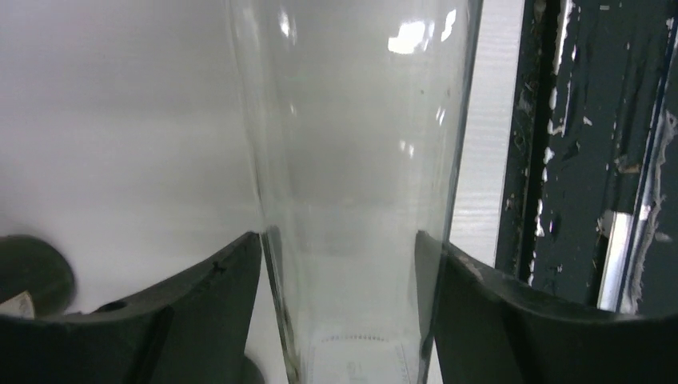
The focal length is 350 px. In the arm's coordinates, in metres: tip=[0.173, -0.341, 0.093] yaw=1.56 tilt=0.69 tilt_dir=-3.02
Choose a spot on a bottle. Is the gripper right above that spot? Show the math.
Bottle: at (36, 272)
Spot straight below the gripper: (354, 196)
Offset right in the image: about -0.208 m
Offset up in the image: about -0.049 m
Image right, in the arm's axes = (cos(yaw), sin(yaw)) = (cos(1.56), sin(1.56)) = (0.011, 1.000)
Image up, in the arm's axes = (-sin(yaw), cos(yaw)) = (-1.000, 0.011)
Move = offset right * image right + offset up * image up = -0.208 * (0.011, 1.000) + (-0.049) * (-1.000, 0.011) = (0.047, -0.209) m
New position = tip + move = (0.173, -0.341) + (0.047, -0.209) = (0.220, -0.550) m
Distance to move = sqrt(0.047^2 + (-0.209)^2) = 0.214 m
Lined up (within 0.02 m)? 0.214 >= 0.02, so no
